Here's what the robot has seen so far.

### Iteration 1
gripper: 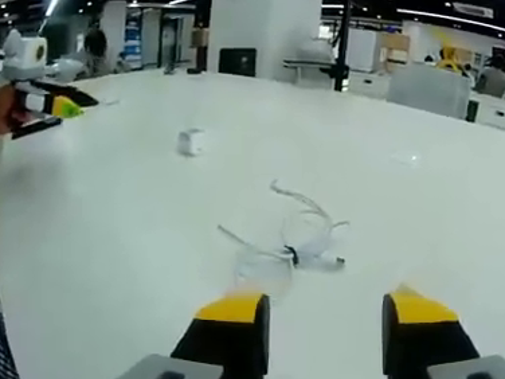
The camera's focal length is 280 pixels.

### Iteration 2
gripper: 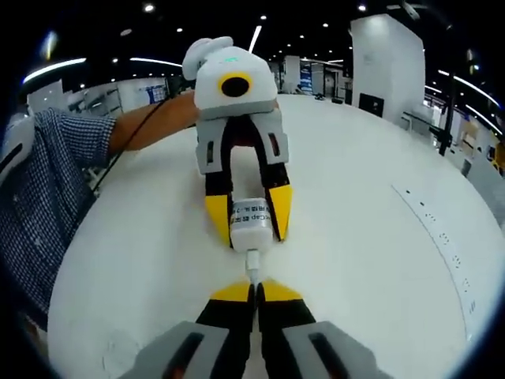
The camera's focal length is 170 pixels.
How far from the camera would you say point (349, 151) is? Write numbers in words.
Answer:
Twelve inches
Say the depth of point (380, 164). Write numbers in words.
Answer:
Eleven inches
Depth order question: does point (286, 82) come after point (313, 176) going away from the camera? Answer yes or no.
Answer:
Yes
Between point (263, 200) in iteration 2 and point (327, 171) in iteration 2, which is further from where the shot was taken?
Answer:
Point (327, 171) in iteration 2
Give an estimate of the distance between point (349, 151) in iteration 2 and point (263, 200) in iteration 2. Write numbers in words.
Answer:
Eleven inches
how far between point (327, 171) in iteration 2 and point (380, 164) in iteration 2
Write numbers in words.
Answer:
Six inches
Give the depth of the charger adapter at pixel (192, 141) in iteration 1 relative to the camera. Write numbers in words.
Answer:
Eighteen inches
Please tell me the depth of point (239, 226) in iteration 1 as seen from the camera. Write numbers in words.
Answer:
Twelve inches
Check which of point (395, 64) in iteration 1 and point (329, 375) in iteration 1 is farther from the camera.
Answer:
Point (395, 64) in iteration 1
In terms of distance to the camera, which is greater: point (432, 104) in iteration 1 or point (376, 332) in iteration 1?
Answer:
Point (432, 104) in iteration 1
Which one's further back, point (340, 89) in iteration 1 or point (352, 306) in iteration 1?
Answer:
Point (340, 89) in iteration 1
